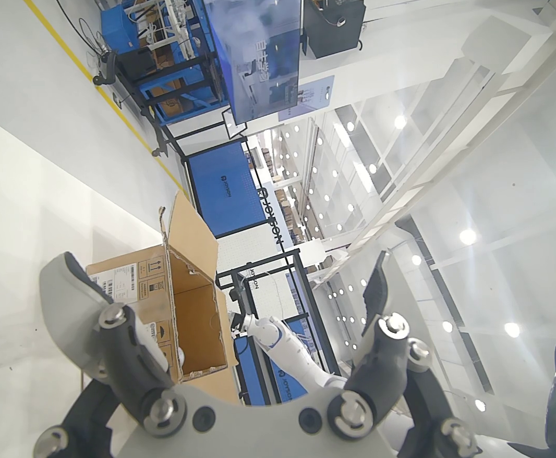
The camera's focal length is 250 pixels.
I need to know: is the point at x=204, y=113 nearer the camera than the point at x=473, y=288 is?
yes
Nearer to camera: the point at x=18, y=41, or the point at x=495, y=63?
the point at x=18, y=41
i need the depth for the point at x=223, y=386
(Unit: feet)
1.6 feet
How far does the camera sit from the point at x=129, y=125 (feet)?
7.9 feet
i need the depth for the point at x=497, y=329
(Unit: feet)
20.7 feet
